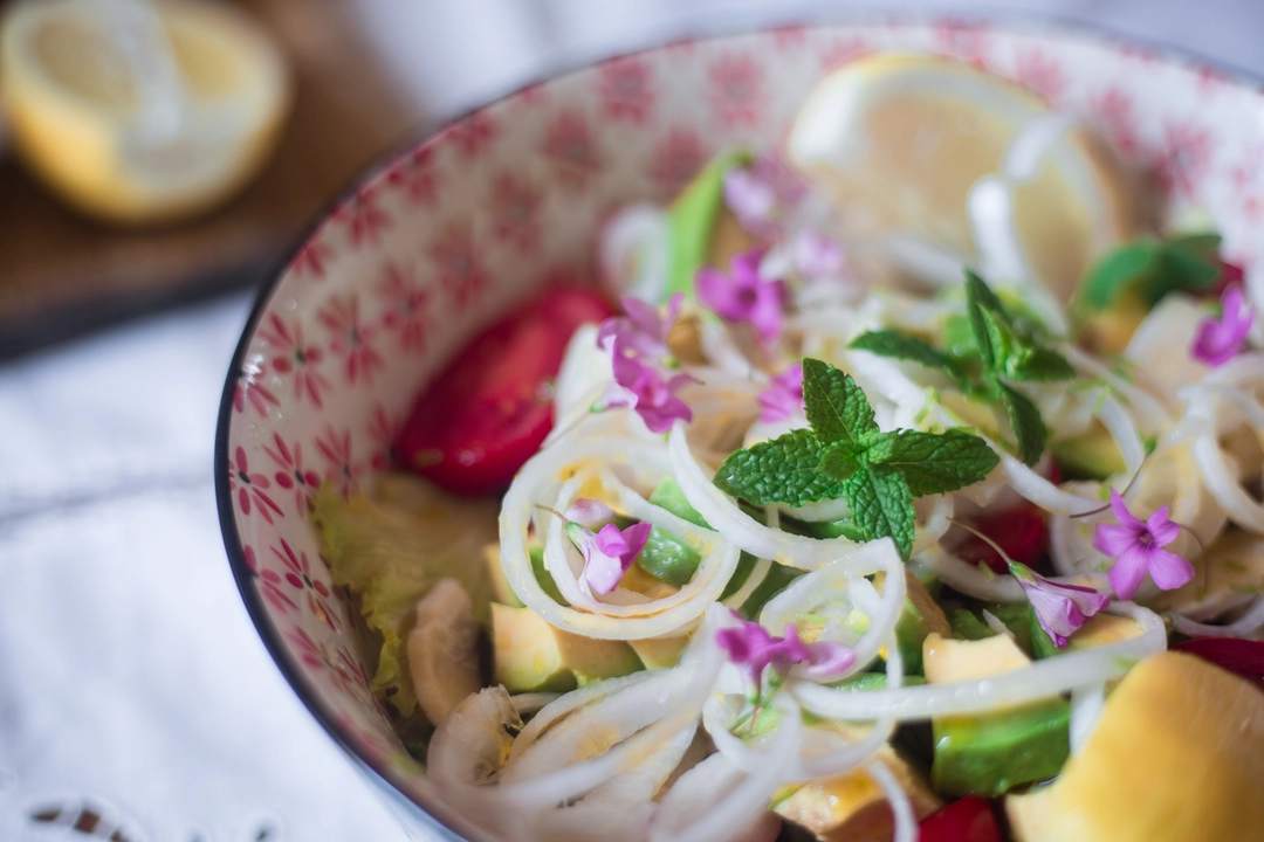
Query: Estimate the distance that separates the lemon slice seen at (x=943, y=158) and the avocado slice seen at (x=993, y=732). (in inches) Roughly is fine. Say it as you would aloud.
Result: five inches
